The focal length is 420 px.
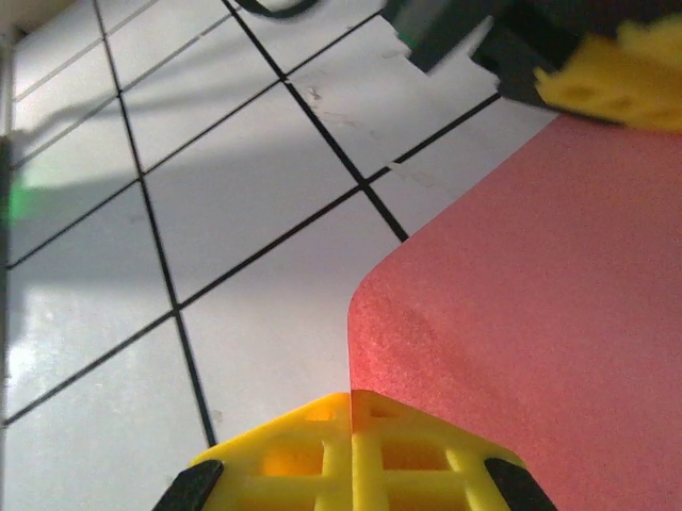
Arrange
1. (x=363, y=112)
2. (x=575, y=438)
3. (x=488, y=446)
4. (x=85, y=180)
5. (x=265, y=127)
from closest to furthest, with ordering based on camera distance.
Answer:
(x=488, y=446) → (x=575, y=438) → (x=363, y=112) → (x=265, y=127) → (x=85, y=180)

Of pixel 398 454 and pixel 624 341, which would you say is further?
pixel 624 341

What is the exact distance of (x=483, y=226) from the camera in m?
0.150

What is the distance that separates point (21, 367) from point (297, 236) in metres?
0.156

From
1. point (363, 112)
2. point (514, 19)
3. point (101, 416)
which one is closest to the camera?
point (514, 19)

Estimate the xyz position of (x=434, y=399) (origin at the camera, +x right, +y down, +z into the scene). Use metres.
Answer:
(0.029, 0.043, 0.129)

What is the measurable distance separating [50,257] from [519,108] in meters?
0.259

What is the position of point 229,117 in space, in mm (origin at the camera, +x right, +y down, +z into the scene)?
(-64, -82, 240)

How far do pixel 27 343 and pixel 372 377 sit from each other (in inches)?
7.38

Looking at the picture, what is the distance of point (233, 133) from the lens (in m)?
0.232

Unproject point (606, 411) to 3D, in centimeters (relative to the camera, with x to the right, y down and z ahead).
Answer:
(7.2, 4.1, 11.3)

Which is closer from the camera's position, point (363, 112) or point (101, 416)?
point (101, 416)

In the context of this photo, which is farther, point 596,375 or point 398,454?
point 596,375

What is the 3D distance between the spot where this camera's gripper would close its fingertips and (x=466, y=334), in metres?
0.057

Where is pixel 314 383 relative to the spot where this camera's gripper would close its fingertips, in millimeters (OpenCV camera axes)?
(-11, 10, 57)

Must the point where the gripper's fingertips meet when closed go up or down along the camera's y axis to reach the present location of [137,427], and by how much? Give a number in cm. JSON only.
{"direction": "down", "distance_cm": 3.3}

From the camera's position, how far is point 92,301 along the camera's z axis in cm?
21.1

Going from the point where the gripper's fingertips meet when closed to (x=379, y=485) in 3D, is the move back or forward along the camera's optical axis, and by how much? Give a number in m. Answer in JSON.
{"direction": "back", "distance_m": 0.036}

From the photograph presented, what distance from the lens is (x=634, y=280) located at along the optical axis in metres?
0.124

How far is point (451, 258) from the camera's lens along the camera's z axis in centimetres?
14.9

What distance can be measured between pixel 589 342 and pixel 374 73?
0.159 meters

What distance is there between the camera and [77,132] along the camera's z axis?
0.978 ft

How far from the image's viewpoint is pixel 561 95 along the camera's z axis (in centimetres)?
10.4

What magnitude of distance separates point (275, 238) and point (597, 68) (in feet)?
0.431

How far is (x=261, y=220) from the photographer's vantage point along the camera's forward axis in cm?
19.5

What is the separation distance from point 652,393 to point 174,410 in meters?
0.160

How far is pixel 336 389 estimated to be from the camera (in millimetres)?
146
